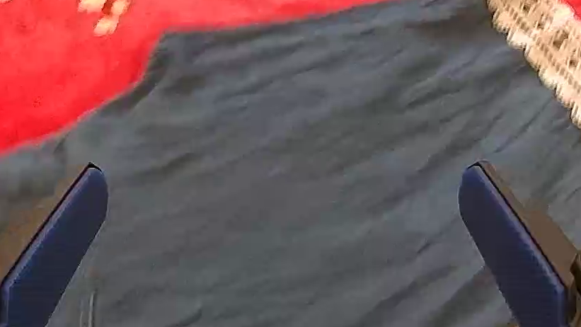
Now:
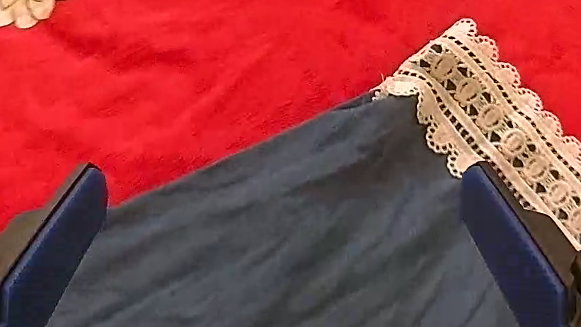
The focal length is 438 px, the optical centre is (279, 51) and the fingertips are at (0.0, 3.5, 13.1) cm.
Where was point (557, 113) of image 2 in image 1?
out of view
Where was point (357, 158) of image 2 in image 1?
[449, 15]
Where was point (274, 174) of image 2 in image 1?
[389, 17]
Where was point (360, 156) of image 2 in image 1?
[451, 14]
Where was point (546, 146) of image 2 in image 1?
[576, 37]
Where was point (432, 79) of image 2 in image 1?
out of view
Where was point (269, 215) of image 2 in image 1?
[387, 37]
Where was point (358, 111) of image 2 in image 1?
out of view
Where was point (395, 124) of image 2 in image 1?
[472, 2]
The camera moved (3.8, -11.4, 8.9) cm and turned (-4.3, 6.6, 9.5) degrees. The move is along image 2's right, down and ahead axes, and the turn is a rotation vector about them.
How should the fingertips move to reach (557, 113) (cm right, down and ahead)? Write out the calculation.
In image 1: out of view, so can't triangulate
Depth by eye ≈ 22.2 cm
Right of the camera ≈ 16.6 cm
Down from the camera ≈ 3.7 cm
Offset = (right, down, depth) - fingertips = (16.6, 3.7, 22.2) - (0.0, 3.5, 13.1) = (16.6, 0.2, 9.1) cm
Between the fingers? no
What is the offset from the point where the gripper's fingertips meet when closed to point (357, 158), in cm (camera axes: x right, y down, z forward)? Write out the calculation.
In image 1: (449, 15)
Lens distortion: small
Without the rotation = (449, 15) rotated by (4.3, -6.6, -9.5) degrees = (384, -39)
Parallax in y = -39 - 158 = -197 px
Pixels from centre = -39 - 51 = -90 px
Depth = (focal length * move down - pixels from centre * move ahead) / parallax = (438 * (-11.4) - (-90) * 8.9) / (-197) = (-4993.2 - (-801)) / (-197) = -4192.2 / (-197) = 21.3 cm
Right of the camera ≈ 3.9 cm
Down from the camera ≈ 5.4 cm
Offset = (right, down, depth) - fingertips = (3.9, 5.4, 21.3) - (0.0, 3.5, 13.1) = (3.9, 1.9, 8.2) cm
Between the fingers? no
